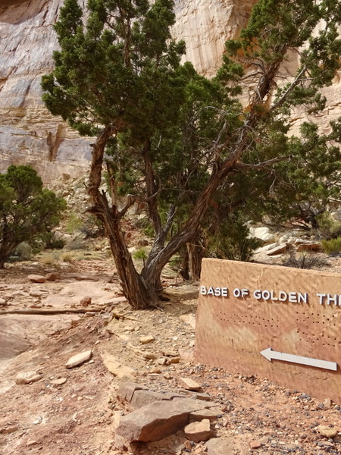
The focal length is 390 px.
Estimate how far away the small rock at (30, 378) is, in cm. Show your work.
Endpoints: (15, 380), (42, 376)
Actual size ≈ 27.9 cm
Size in pixels = √((42 - 15)² + (380 - 376)²) = 27 px
Distance = focal length × actual size / size in pixels = 390 × 27.9 / 27 = 403.0 cm
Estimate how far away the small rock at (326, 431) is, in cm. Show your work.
Endpoints: (316, 426), (336, 436)
Actual size ≈ 14.5 cm
Size in pixels = √((336 - 316)² + (436 - 426)²) = 22 px
Distance = focal length × actual size / size in pixels = 390 × 14.5 / 22 = 257.0 cm
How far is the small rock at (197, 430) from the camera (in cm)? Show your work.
Endpoints: (184, 435), (212, 427)
Actual size ≈ 18.6 cm
Size in pixels = √((212 - 184)² + (435 - 427)²) = 29 px
Distance = focal length × actual size / size in pixels = 390 × 18.6 / 29 = 250.1 cm
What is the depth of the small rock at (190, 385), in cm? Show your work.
Endpoints: (179, 380), (202, 389)
Actual size ≈ 20.9 cm
Size in pixels = √((202 - 179)² + (389 - 380)²) = 25 px
Distance = focal length × actual size / size in pixels = 390 × 20.9 / 25 = 326.0 cm
